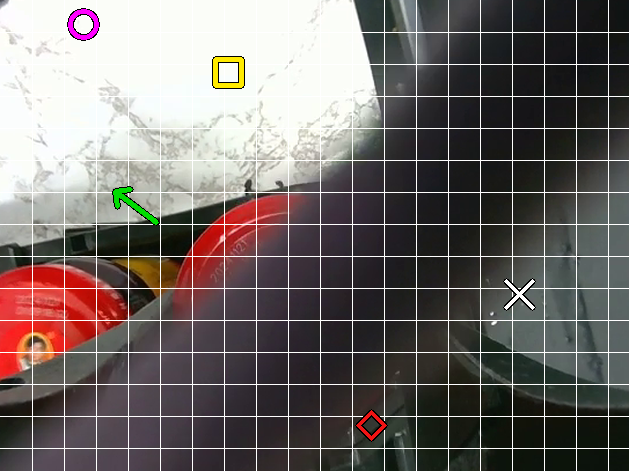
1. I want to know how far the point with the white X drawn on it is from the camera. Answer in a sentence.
From the lens, the point with the white X drawn on it is about 27.6 cm away.
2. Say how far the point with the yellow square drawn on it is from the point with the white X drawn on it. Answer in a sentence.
In the real scene, the point with the yellow square drawn on it and the point with the white X drawn on it are separated by 22.2 cm, point to point.
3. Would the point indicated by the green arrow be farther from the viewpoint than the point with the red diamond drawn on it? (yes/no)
yes
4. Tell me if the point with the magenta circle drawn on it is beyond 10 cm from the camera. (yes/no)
yes
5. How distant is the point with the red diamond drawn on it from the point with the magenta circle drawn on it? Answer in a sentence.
The actual distance between the point with the magenta circle drawn on it and the point with the red diamond drawn on it is close to 28.7 cm.
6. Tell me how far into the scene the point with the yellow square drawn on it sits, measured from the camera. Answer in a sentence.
From the viewpoint of this photo, the point with the yellow square drawn on it is 27.7 cm away.
